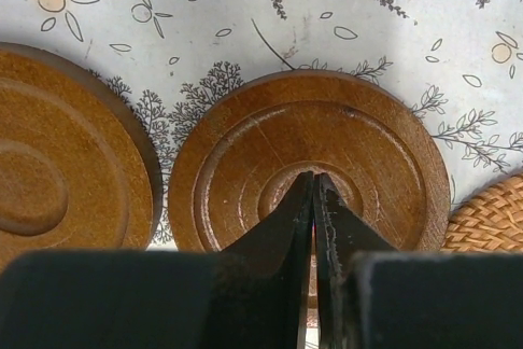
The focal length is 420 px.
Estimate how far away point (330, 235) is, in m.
0.090
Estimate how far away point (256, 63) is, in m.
0.155
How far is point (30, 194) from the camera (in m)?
0.163
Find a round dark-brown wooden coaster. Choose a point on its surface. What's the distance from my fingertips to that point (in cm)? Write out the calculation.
Where the fingertips would meet: at (313, 183), depth ≈ 14.9 cm
Round dark-brown wooden coaster: at (286, 125), depth ≈ 15.3 cm
Forward = object depth - fingertip depth = 15.3 - 14.9 = 0.4 cm
Right of the fingertips ≈ -1.0 cm
Down from the fingertips ≈ -2.1 cm
Straight-line distance = √(forward² + right² + down²) = √(0.4² + (-1.0)² + (-2.1)²) = 2.4 cm
